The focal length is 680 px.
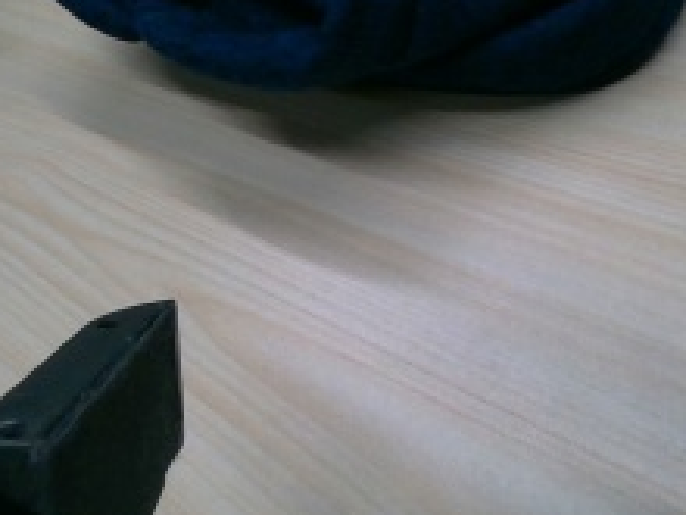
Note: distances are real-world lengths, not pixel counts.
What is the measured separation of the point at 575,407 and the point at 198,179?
12.9cm

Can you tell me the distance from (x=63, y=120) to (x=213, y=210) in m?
0.094

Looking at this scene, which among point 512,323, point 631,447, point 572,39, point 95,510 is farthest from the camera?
point 572,39

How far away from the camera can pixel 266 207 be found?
188 mm

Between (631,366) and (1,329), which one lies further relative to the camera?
(1,329)

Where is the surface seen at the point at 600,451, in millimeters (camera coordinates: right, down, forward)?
(47, 35, 119)

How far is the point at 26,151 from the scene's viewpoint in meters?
0.244

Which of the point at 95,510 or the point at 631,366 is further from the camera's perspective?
the point at 631,366

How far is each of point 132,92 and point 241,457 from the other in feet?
0.525

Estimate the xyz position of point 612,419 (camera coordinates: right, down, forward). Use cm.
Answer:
(5.0, 3.0, 12.2)

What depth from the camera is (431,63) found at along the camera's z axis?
182 mm

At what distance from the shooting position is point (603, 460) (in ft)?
0.386

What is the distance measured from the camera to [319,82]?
0.522 ft

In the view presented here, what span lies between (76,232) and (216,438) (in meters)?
0.093

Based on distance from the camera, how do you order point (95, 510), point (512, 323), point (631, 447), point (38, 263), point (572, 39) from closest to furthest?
1. point (95, 510)
2. point (631, 447)
3. point (512, 323)
4. point (572, 39)
5. point (38, 263)

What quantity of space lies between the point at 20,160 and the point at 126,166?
4.8 cm

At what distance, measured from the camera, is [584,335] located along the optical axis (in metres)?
0.135

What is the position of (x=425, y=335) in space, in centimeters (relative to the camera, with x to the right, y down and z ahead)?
(1.8, 1.7, 14.6)

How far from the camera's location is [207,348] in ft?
0.529

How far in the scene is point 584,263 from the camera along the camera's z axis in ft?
0.480

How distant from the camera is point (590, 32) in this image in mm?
167

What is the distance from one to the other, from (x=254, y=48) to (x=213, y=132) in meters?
0.062

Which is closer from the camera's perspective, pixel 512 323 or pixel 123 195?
pixel 512 323
